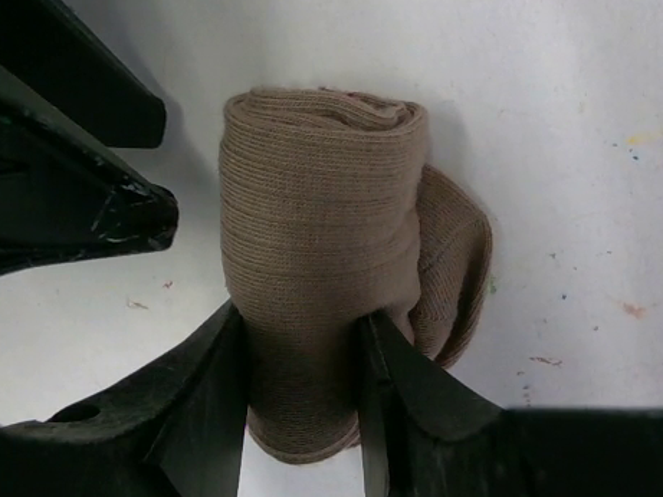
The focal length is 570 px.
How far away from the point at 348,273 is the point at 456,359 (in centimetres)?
6.2

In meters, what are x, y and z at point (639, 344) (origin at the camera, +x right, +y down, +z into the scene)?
(0.085, 0.026, 0.157)

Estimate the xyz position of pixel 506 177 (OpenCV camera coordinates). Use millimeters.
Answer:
(44, -18, 143)

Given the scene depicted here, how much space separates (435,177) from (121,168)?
0.075 meters

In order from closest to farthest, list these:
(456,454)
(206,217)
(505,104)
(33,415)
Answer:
1. (456,454)
2. (505,104)
3. (206,217)
4. (33,415)

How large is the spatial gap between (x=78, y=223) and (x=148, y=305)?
7.5 centimetres

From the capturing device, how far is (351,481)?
0.106 ft

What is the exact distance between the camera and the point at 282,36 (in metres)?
0.138

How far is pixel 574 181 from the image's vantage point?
0.463 ft

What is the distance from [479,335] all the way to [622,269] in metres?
0.042

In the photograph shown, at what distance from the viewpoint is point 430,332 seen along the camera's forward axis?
0.153 m

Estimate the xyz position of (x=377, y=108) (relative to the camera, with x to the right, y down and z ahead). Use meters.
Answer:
(0.010, -0.031, 0.123)

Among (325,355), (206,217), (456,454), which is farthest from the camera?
(206,217)

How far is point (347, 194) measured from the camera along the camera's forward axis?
110 millimetres

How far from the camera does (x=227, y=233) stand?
122 mm

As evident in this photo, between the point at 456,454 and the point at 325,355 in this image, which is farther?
the point at 325,355

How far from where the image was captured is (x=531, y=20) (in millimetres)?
127

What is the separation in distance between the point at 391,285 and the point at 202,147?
6.6 cm

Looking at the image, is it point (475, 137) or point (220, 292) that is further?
point (220, 292)

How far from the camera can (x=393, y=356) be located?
3.94 inches

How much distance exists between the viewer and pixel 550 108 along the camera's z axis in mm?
135
